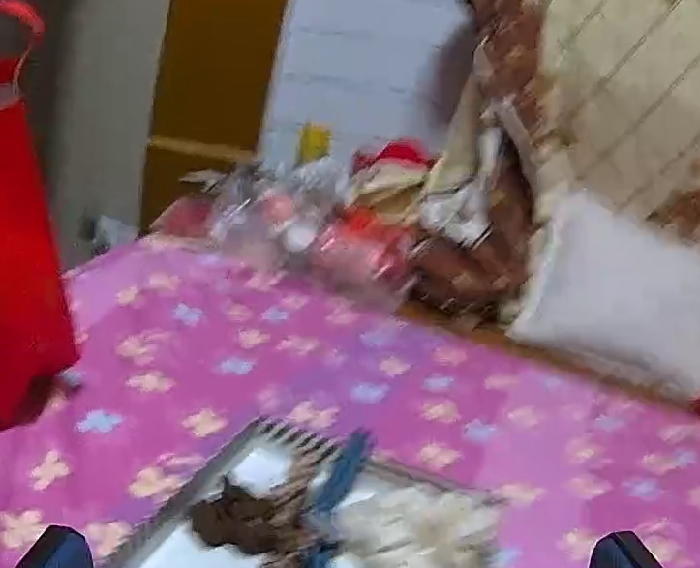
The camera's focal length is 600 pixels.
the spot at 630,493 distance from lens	562 millimetres
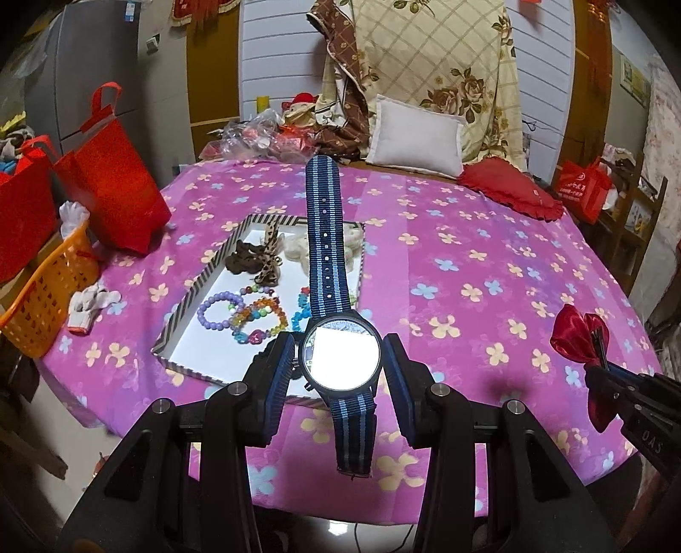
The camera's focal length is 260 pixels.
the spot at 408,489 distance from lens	180 millimetres
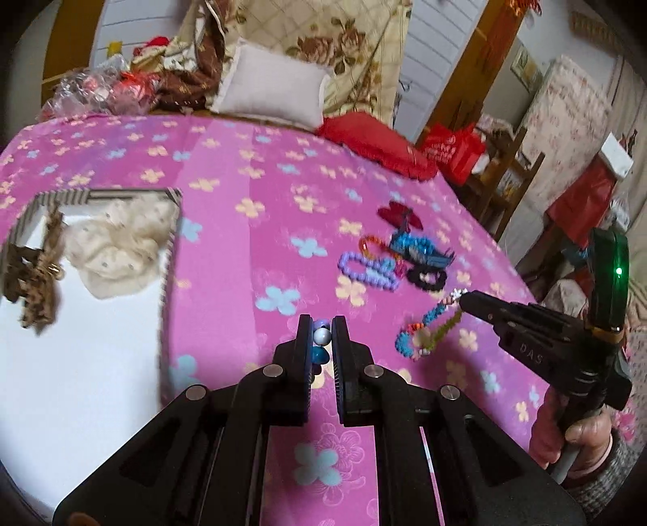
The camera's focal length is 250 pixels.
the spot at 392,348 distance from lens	239 millimetres
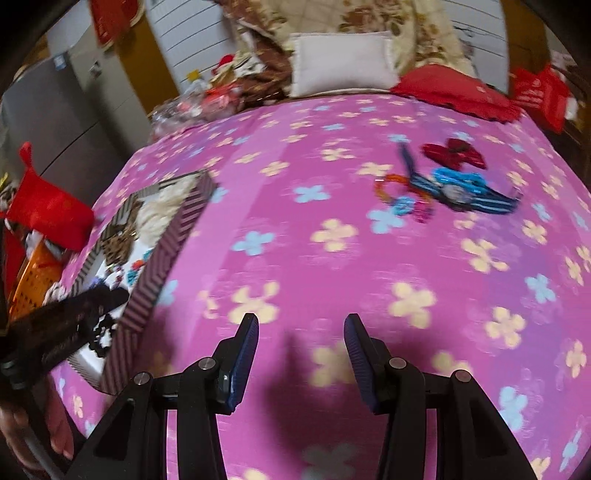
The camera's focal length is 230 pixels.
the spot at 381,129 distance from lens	338 millimetres
